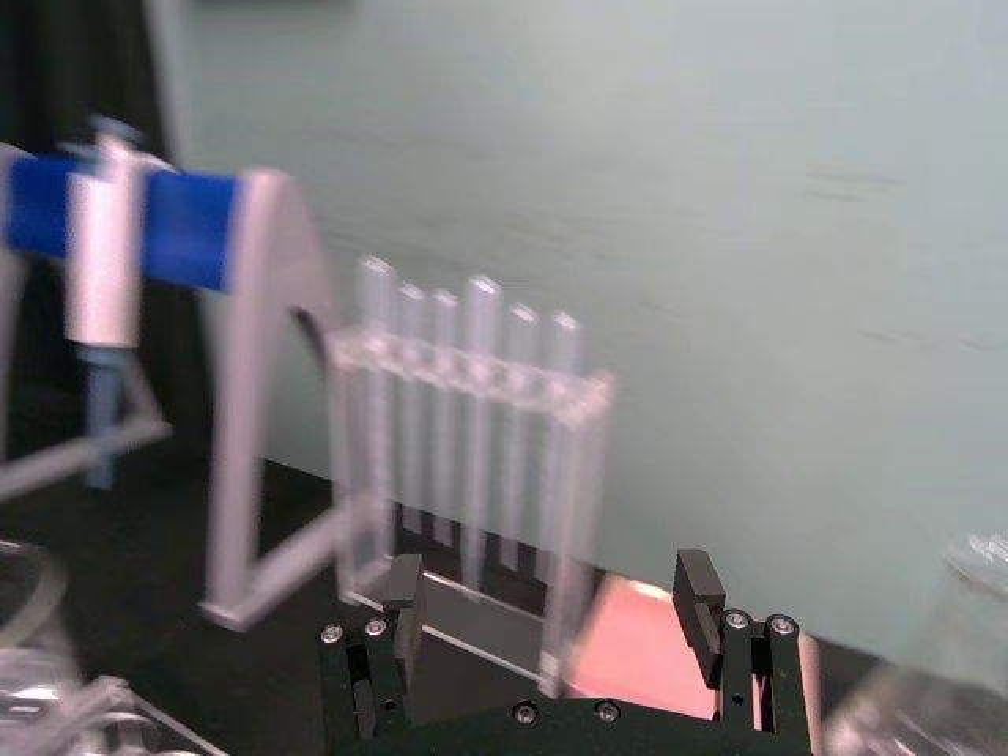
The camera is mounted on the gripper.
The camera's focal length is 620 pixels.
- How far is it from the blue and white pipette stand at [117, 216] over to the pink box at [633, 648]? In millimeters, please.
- Looks like 396 mm.
